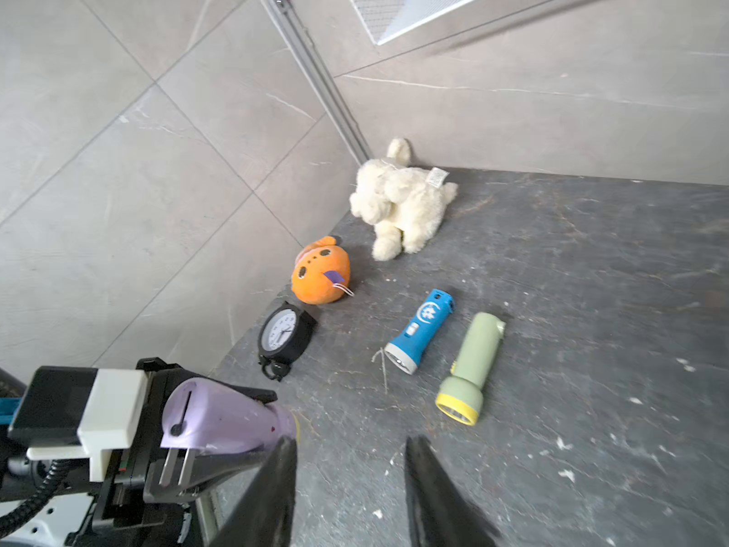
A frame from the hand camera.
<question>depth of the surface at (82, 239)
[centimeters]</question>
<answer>around 55.2 centimeters</answer>
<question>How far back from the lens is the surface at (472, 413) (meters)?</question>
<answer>around 0.327 meters</answer>
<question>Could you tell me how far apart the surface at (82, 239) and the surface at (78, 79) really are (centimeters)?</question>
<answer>around 25.5 centimeters</answer>
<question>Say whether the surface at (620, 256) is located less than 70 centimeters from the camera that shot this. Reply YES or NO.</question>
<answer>YES</answer>
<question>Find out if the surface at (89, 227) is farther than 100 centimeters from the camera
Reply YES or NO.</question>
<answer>NO</answer>
